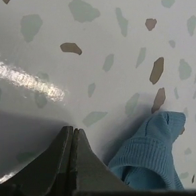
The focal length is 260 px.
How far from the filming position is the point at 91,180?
7.7cm

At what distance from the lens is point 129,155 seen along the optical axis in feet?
0.523

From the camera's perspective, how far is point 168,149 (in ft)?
0.557

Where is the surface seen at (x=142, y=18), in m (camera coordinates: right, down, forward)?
(0.029, -0.052, 0.172)

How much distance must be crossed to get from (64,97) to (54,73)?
0.015m

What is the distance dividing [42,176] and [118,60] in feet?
0.336

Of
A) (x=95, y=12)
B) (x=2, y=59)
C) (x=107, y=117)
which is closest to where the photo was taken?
(x=2, y=59)

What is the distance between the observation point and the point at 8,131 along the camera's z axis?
131 mm

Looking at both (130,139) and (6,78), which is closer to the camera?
(6,78)

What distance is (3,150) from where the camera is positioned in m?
0.131

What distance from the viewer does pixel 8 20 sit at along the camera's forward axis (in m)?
0.120

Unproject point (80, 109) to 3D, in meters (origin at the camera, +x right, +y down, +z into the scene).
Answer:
(-0.011, 0.006, 0.155)

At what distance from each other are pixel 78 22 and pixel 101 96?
0.156 ft

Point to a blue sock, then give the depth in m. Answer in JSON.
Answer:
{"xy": [150, 147], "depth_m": 0.161}

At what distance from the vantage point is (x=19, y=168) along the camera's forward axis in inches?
5.48

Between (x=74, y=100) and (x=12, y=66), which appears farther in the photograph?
(x=74, y=100)

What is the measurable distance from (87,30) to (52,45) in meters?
0.024

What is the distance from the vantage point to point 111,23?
157 mm
